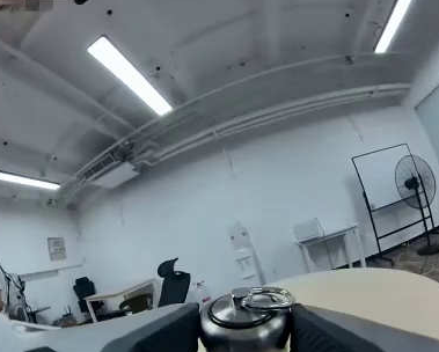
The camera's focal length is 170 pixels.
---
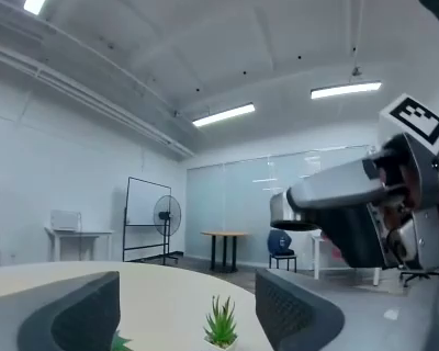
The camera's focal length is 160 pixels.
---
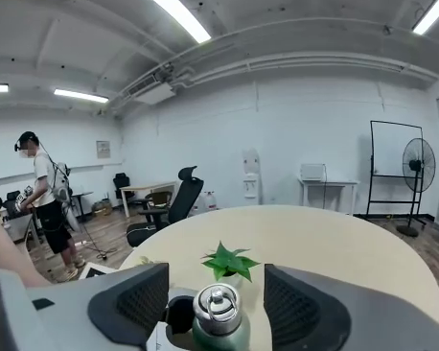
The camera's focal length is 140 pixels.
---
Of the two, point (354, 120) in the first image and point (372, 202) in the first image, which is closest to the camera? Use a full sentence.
Measured from the camera, the closer of point (354, 120) in the first image and point (372, 202) in the first image is point (372, 202) in the first image.
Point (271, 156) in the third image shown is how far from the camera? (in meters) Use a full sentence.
The estimated depth of point (271, 156) in the third image shown from the camera is 2.54 meters.
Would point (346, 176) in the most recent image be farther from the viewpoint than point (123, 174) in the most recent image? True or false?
False.
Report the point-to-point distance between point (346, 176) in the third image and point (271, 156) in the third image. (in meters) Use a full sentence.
In the real scene, point (346, 176) in the third image and point (271, 156) in the third image are separated by 1.38 meters, point to point.
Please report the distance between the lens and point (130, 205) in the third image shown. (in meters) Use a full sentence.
Measured from the camera, point (130, 205) in the third image shown is 3.94 meters away.
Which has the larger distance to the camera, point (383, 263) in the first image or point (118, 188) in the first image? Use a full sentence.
Checking point (383, 263) in the first image against point (118, 188) in the first image, the farther from the camera turns out to be point (118, 188) in the first image.
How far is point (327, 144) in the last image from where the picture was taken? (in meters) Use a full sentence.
The camera is separated from point (327, 144) in the last image by 2.14 meters.
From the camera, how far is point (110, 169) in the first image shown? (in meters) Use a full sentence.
Point (110, 169) in the first image shown is at a depth of 3.02 meters.
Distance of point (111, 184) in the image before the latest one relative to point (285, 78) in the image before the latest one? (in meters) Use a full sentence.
The distance separating point (285, 78) in the image before the latest one and point (111, 184) in the image before the latest one is roughly 3.67 meters.
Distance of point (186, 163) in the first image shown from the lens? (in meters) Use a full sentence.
Measured from the camera, point (186, 163) in the first image shown is 3.34 meters away.
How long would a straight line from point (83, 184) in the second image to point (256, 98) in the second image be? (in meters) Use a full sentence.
The straight-line distance between point (83, 184) in the second image and point (256, 98) in the second image is 3.77 meters.
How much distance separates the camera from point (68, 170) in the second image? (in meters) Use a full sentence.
Measured from the camera, point (68, 170) in the second image is 1.84 meters away.
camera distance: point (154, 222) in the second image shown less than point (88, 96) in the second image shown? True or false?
False.
